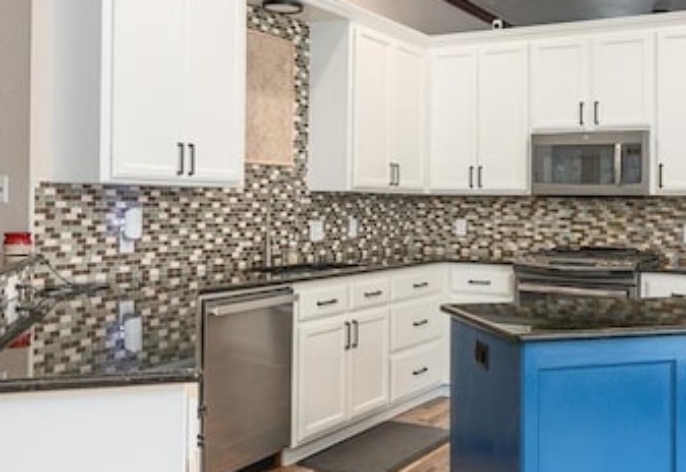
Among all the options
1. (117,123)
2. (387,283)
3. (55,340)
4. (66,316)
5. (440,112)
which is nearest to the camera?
(55,340)

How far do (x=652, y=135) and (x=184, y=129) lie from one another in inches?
115

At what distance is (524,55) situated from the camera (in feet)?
17.6

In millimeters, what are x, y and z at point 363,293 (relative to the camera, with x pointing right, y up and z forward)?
(120, -319, 4502)

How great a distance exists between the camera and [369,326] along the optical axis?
456 centimetres

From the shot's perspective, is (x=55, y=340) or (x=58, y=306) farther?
(x=58, y=306)

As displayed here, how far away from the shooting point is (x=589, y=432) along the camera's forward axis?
2.26 m

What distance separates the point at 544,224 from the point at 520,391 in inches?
145

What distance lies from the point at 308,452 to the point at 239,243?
115cm

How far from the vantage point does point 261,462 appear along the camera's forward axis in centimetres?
399

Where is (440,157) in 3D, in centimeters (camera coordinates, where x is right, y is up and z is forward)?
(70, 56, 569)

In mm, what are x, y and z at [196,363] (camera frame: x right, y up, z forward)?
(-313, -274, 1810)

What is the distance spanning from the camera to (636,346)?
7.45 feet

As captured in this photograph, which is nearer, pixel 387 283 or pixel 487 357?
pixel 487 357

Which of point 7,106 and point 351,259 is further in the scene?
point 351,259

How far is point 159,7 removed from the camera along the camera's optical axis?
3.45 metres

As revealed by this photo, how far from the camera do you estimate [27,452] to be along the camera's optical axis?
1695 mm

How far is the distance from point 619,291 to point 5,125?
131 inches

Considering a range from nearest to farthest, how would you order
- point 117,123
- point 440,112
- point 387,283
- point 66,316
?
point 66,316 → point 117,123 → point 387,283 → point 440,112

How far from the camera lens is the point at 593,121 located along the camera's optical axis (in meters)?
5.13

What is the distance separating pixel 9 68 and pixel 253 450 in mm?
1938

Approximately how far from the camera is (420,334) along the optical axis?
16.7ft

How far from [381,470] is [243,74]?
201cm
